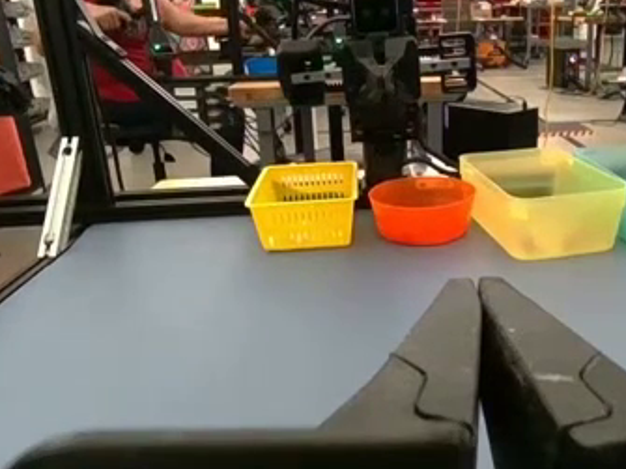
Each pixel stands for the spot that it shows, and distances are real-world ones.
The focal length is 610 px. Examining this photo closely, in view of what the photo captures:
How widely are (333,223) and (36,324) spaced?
272 millimetres

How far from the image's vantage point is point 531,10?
4.161 metres

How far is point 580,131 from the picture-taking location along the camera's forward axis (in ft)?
12.448

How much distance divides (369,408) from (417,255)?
1.808ft

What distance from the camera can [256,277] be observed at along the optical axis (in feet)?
1.944

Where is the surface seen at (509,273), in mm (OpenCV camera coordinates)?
(182, 36, 545)

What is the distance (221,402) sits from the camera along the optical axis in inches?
15.99

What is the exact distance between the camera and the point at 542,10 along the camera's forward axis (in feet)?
13.742

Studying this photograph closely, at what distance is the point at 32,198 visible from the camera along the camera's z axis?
811 mm

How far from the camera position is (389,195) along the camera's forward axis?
0.692 meters

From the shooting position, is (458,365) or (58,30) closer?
(458,365)

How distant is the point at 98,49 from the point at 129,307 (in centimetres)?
32.7

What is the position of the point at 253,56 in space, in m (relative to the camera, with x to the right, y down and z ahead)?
(-0.201, -0.623, 2.175)

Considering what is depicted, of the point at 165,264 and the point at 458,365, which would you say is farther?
the point at 165,264

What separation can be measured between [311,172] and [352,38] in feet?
0.667

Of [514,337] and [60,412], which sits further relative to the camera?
[60,412]

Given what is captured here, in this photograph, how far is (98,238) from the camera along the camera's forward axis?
0.745 m

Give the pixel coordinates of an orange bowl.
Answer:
(419, 210)
